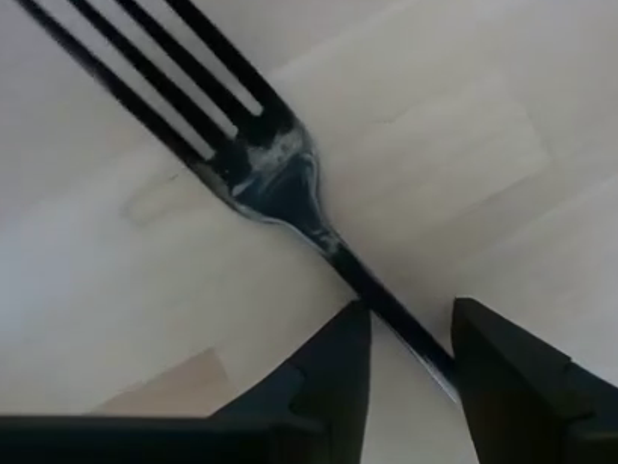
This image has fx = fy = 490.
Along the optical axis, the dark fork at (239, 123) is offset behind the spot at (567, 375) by 0.036 m.
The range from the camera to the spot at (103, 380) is 0.113 m.
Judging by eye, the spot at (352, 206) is 0.101 m from the camera.
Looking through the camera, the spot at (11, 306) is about 0.113 m away.
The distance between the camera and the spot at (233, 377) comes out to 0.109 m.
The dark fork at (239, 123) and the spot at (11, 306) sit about 0.064 m from each other.
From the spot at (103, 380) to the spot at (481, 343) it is 0.082 m.
